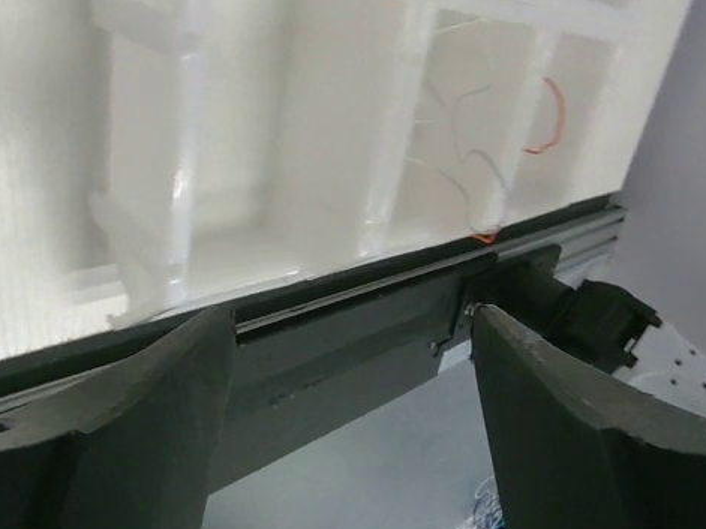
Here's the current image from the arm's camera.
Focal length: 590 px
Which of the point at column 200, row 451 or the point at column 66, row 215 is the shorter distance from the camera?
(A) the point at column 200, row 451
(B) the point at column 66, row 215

A

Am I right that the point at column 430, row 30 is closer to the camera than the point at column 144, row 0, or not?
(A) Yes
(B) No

B

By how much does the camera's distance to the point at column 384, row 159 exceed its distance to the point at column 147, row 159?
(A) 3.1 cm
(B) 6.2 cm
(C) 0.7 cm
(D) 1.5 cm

B

